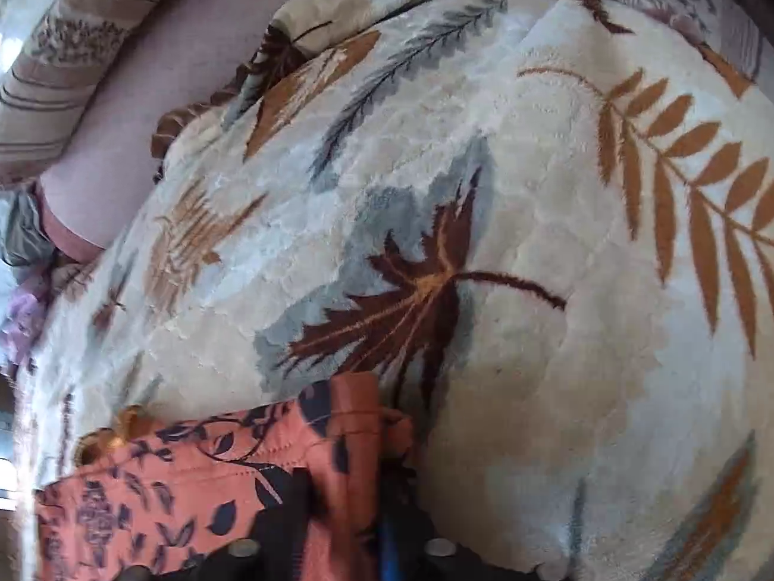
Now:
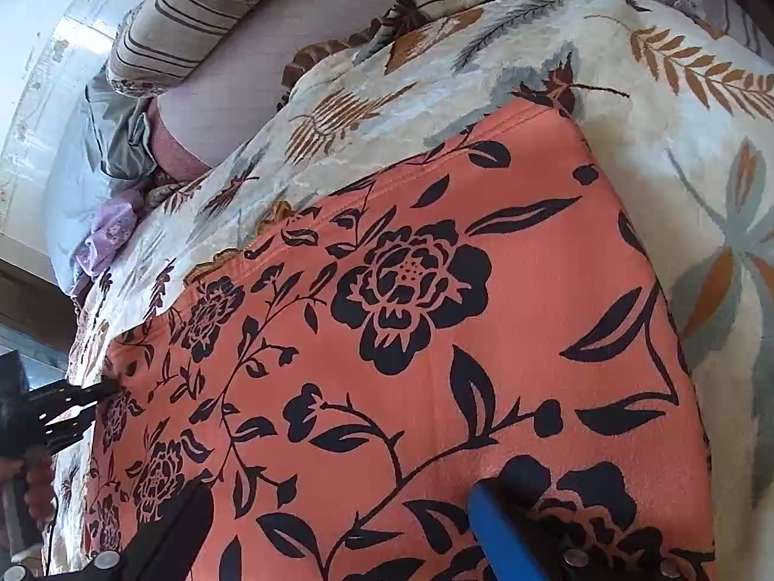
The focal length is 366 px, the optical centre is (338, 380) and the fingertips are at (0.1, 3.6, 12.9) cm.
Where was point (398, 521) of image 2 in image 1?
out of view
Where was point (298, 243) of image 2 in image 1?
[136, 493]
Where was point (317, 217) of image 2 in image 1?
[142, 471]
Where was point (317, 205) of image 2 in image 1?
[144, 451]
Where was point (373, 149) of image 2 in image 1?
[209, 329]
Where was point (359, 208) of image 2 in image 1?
[169, 488]
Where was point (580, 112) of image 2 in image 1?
[460, 353]
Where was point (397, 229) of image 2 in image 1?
[199, 552]
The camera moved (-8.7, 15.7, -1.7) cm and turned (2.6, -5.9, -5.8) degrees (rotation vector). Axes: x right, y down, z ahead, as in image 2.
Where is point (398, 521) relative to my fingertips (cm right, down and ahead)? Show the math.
Same point in image 1: out of view, so can't triangulate
Depth: about 11.2 cm
Right of the camera: about 2.0 cm
Down from the camera: about 4.6 cm
From the fingertips = (right, down, depth) - fingertips = (2.0, 4.6, 11.2) - (0.1, 3.6, 12.9) = (1.9, 1.0, -1.7) cm
Would closing now pinch that exact spot? yes
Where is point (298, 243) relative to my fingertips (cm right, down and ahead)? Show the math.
Same point in image 1: (136, 493)
Lens distortion: too large to triangulate
Depth: about 22.4 cm
Right of the camera: about -2.6 cm
Down from the camera: about -8.9 cm
From the fingertips = (right, down, depth) - fingertips = (-2.6, -8.9, 22.4) - (0.1, 3.6, 12.9) = (-2.7, -12.5, 9.5) cm
Would closing now pinch that exact spot? no
